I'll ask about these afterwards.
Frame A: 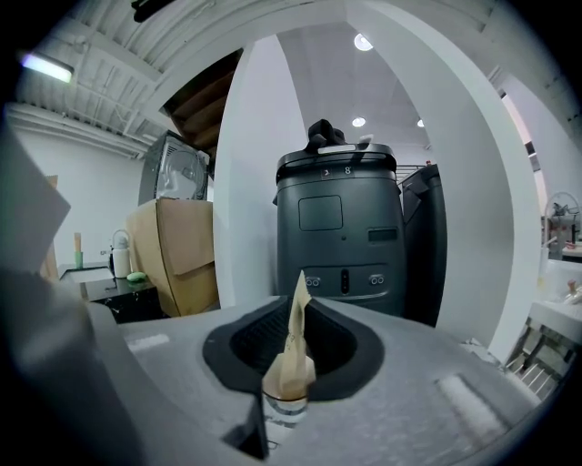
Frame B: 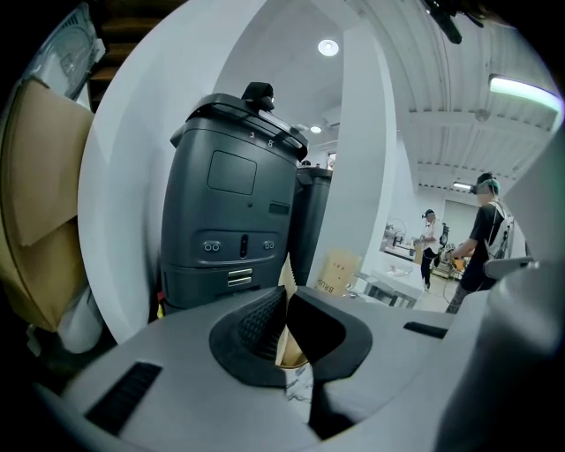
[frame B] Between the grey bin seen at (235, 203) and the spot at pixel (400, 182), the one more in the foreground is the grey bin seen at (235, 203).
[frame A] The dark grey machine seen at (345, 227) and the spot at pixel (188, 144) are 162 centimeters apart.
